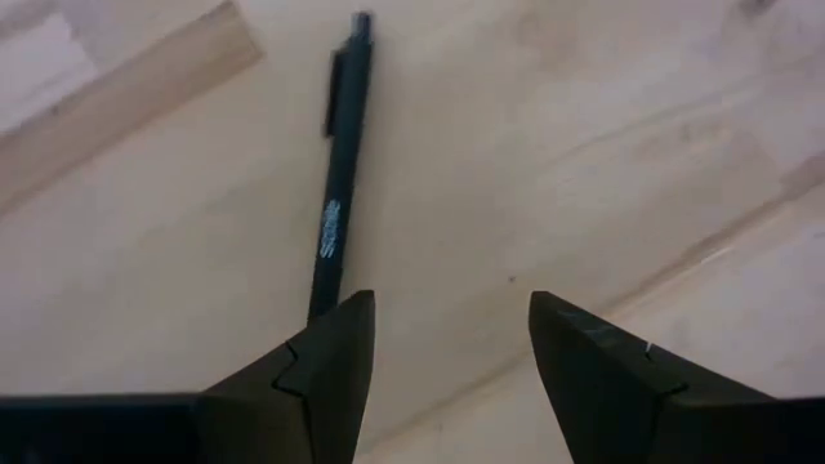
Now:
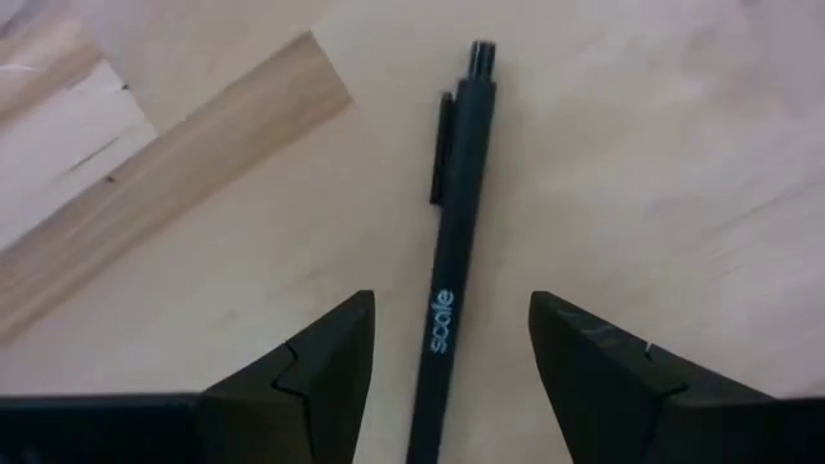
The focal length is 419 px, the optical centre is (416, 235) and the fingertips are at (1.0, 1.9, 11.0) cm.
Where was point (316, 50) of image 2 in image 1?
[235, 14]
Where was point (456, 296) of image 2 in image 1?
[342, 205]
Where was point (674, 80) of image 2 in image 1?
[509, 53]
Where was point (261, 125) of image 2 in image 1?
[188, 71]
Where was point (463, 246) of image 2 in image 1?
[347, 169]
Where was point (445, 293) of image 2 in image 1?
[333, 202]
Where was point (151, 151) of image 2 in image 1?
[93, 86]
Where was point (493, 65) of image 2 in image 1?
[369, 30]
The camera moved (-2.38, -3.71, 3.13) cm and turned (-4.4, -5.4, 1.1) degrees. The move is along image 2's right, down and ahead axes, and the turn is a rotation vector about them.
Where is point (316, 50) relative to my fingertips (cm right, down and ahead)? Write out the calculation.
Same point in image 1: (235, 14)
Lens distortion: small
With the camera's turn undone = (235, 14) rotated by (4.4, 5.4, -1.1) degrees = (269, -17)
Disparity in y = -17 − 50 = -67 px
Pixels from centre = -17 − 235 = -252 px
Depth = (focal length × move down − pixels from centre × move ahead) / disparity = (419 × (-3.71) − (-252) × 3.13) / (-67) = (-1554.49 − (-788.76)) / (-67) = -765.73 / (-67) = 11.4 cm
Right of the camera = (x − centre x) × depth / focal length = (316 − 416) × 11.4 / 419 = -2.7 cm
Down from the camera = (y − centre y) × depth / focal length = (50 − 235) × 11.4 / 419 = -5.0 cm
From the fingertips = (right, down, depth) − fingertips = (-2.7, -5.0, 11.4) − (1.0, 1.9, 11.0) = (-3.7, -6.9, 0.4) cm
Between the fingers? no
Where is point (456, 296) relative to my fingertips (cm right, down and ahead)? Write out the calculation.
Same point in image 1: (342, 205)
Lens distortion: small
With the camera's turn undone = (342, 205) rotated by (4.4, 5.4, -1.1) degrees = (381, 174)
Disparity in y = 174 − 296 = -122 px
Pixels from centre = 174 − 235 = -61 px
Depth = (focal length × move down − pixels from centre × move ahead) / disparity = (419 × (-3.71) − (-61) × 3.13) / (-122) = (-1554.49 − (-190.93)) / (-122) = -1363.56 / (-122) = 11.2 cm
Right of the camera = (x − centre x) × depth / focal length = (456 − 416) × 11.2 / 419 = 1.1 cm
Down from the camera = (y − centre y) × depth / focal length = (296 − 235) × 11.2 / 419 = 1.6 cm
From the fingertips = (right, down, depth) − fingertips = (1.1, 1.6, 11.2) − (1.0, 1.9, 11.0) = (0.1, -0.3, 0.2) cm
Between the fingers? yes
